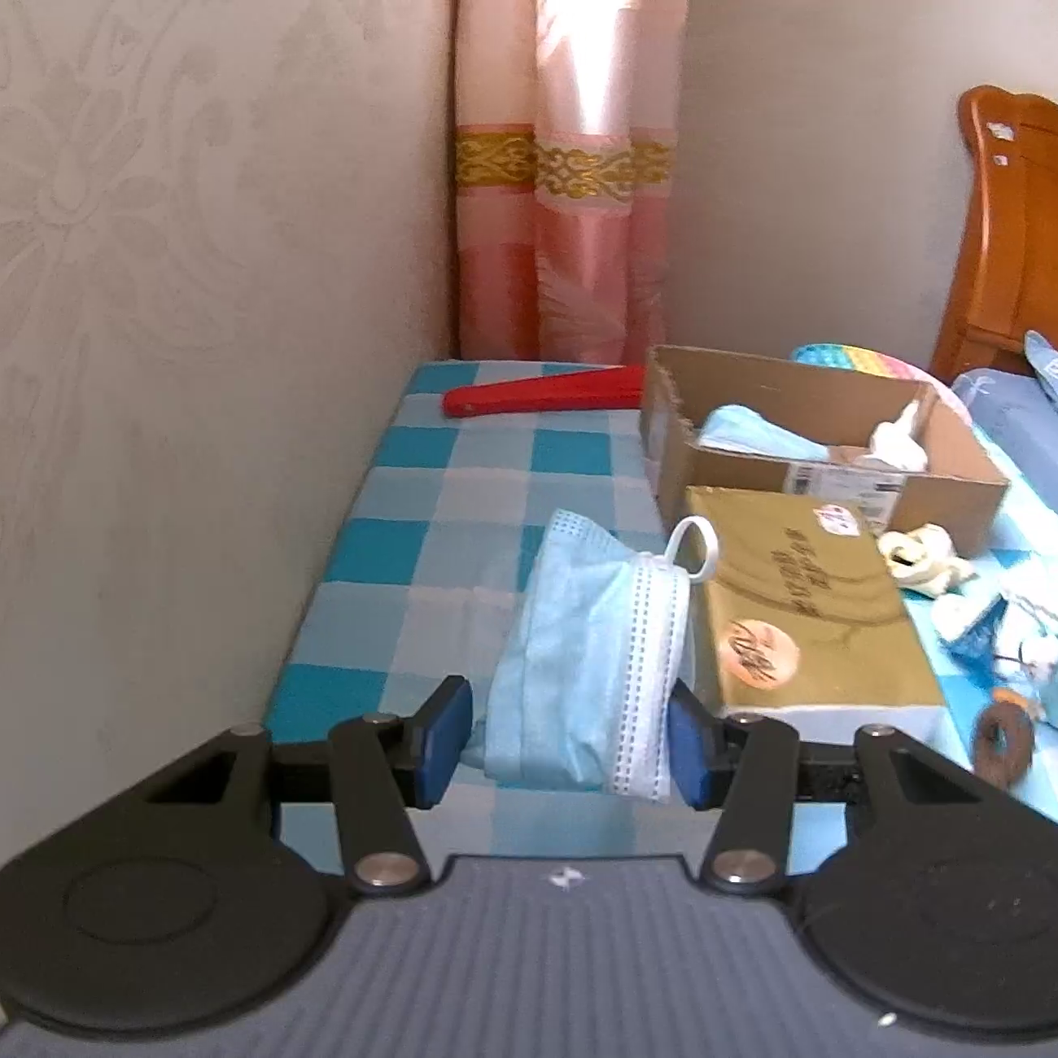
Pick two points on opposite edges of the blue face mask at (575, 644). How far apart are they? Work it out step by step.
Physical span ≈ 4.1 cm
Endpoints: (511, 631), (679, 665)
Apparent span = √((679 - 511)² + (665 - 631)²) = 171 px
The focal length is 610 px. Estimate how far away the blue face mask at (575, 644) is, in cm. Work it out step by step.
Depth = focal length × physical span / apparent span = 610 × 4.1 / 171 = 14.6 cm
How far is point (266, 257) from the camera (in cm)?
21.7
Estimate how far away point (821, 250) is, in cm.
103.6
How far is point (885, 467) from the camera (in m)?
0.31
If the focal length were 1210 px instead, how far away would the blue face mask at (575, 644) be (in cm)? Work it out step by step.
Depth = focal length × physical span / apparent span = 1210 × 4.1 / 171 = 29.0 cm
